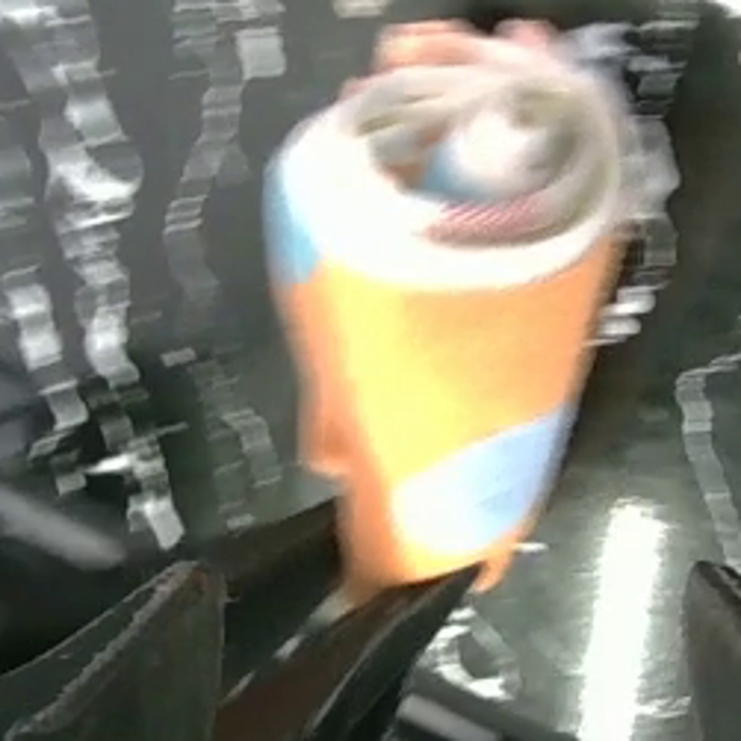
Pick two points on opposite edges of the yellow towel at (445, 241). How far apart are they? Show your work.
Actual size ≈ 11.3 cm
Endpoints: (433, 574), (453, 28)
Apparent size = √((453 - 433)² + (574 - 28)²) = 546 px
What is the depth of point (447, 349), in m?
0.205
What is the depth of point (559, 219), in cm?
19.5
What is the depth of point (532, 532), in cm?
30.5
